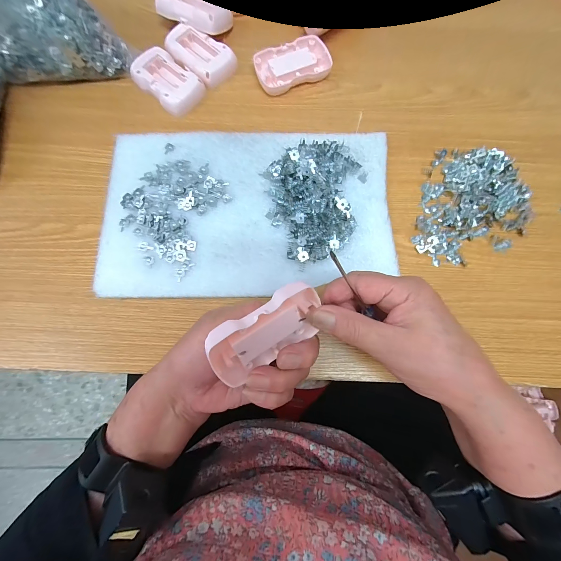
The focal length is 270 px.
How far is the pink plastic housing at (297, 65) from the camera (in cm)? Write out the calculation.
Edges: (257, 78), (329, 52)
Real size ~ 9.4 cm
Size in pixels = sqrt((329 - 257)**2 + (78 - 52)**2) = 77 px
Distance = focal length * real size / size in pixels = 270 * 9.4 / 77 = 33.0 cm
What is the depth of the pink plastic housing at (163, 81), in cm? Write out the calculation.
Edges: (138, 56), (195, 105)
Real size ~ 9.1 cm
Size in pixels = sqrt((195 - 138)**2 + (105 - 56)**2) = 75 px
Distance = focal length * real size / size in pixels = 270 * 9.1 / 75 = 32.8 cm
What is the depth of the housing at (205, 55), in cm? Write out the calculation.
Edges: (172, 28), (229, 76)
Real size ~ 9.1 cm
Size in pixels = sqrt((229 - 172)**2 + (76 - 28)**2) = 75 px
Distance = focal length * real size / size in pixels = 270 * 9.1 / 75 = 32.8 cm
